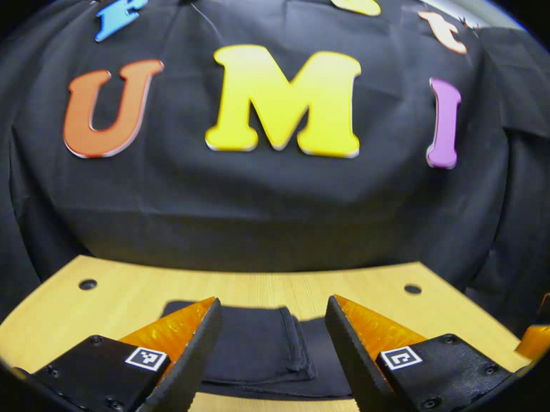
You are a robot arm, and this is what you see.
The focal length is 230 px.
Operator: I want the one farther from the camera, pixel <167, 277> or pixel <292, 47>. Answer in a sentence.
Robot: Depth comparison of pixel <167, 277> and pixel <292, 47>: the farther is pixel <167, 277>.
Operator: Find the depth of pixel <363, 274>. A rough figure will do. Tell me briefly.
Robot: Pixel <363, 274> appears at a camera distance of 53cm.
Operator: Pixel <338, 265> is how far from the camera? A rough figure will do. Answer in a sentence.
Robot: As far as I can tell, pixel <338, 265> is 58cm from the camera.
Operator: Which sits further from the lens, pixel <240, 66> or pixel <460, 152>? Answer in a sentence.
Robot: In this photo, of pixel <460, 152> and pixel <240, 66>, the more distant one is pixel <460, 152>.
Operator: Could you estimate how far pixel <392, 232> is from the camera? A rough figure will do. Tell me briefly.
Robot: From the lens, pixel <392, 232> is about 55cm away.
